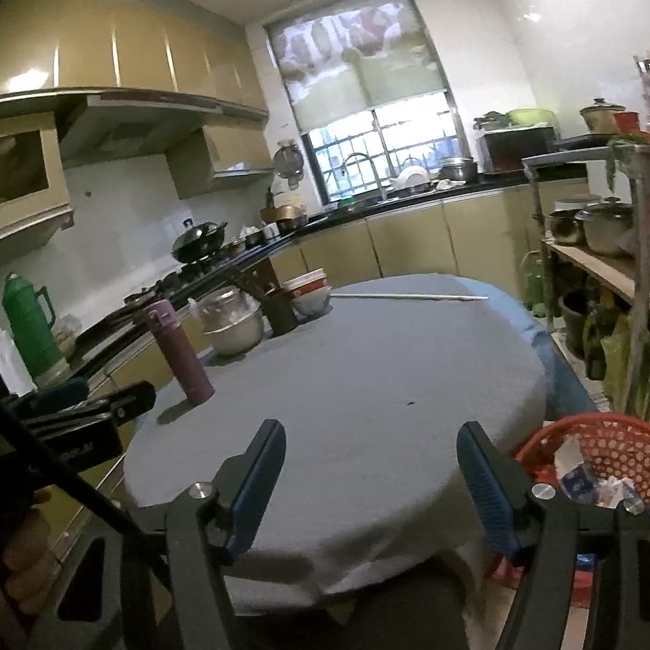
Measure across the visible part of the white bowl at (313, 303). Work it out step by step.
True size ~ 9.4 cm
Edges: (297, 310), (330, 296)
Apparent size = sqrt((330 - 297)**2 + (310 - 296)**2) = 36 px
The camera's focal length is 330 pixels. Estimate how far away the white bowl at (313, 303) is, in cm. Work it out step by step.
Depth = focal length * true size / apparent size = 330 * 9.4 / 36 = 86.2 cm
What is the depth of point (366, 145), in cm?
221.1
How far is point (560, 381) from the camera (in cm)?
55.0
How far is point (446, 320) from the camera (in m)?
0.630
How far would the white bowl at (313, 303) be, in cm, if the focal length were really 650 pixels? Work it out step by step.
Depth = focal length * true size / apparent size = 650 * 9.4 / 36 = 169.7 cm
